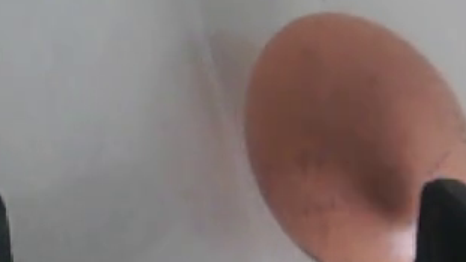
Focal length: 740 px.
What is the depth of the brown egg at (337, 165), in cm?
13.9
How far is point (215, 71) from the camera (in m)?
0.175
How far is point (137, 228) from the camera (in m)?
0.162
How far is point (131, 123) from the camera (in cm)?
16.2
